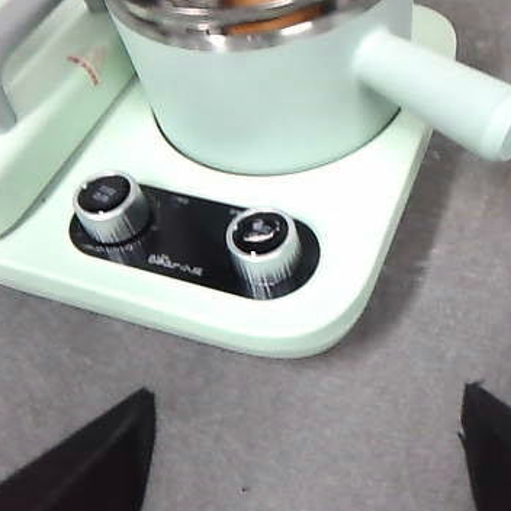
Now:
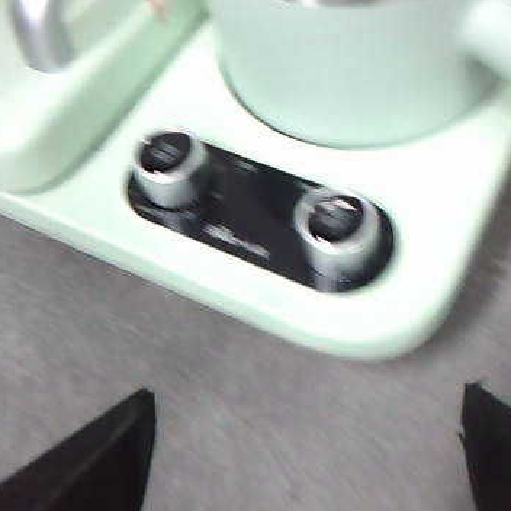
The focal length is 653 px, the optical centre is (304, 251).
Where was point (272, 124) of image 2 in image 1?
[202, 161]
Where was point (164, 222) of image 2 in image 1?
[108, 257]
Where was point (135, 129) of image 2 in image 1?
[77, 178]
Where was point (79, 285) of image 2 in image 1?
[35, 328]
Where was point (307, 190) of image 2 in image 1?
[235, 214]
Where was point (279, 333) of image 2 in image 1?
[220, 342]
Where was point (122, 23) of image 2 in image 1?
[57, 86]
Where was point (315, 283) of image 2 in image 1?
[248, 293]
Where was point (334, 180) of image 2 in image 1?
[258, 202]
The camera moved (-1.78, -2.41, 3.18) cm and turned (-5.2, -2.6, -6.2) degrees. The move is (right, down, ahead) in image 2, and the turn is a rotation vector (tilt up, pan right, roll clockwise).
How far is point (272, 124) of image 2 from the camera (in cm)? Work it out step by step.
Same point in image 1: (202, 161)
Lens distortion: small
With the camera's turn undone = (202, 161) rotated by (5.2, 2.6, 6.2) degrees = (244, 91)
Parallax in y = 91 − 124 = -33 px
Pixels from centre = 91 − 251 = -160 px
Depth = (focal length × move down − pixels from centre × move ahead) / parallax = (653 × (-2.41) − (-160) × 3.18) / (-33) = (-1573.73 − (-508.8)) / (-33) = -1064.93 / (-33) = 32.3 cm
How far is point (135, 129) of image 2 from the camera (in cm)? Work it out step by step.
Same point in image 1: (77, 178)
Lens distortion: small
With the camera's turn undone = (77, 178) rotated by (5.2, 2.6, 6.2) degrees = (119, 96)
Parallax in y = 96 − 129 = -33 px
Pixels from centre = 96 − 251 = -155 px
Depth = (focal length × move down − pixels from centre × move ahead) / parallax = (653 × (-2.41) − (-155) × 3.18) / (-33) = (-1573.73 − (-492.9)) / (-33) = -1080.83 / (-33) = 32.8 cm
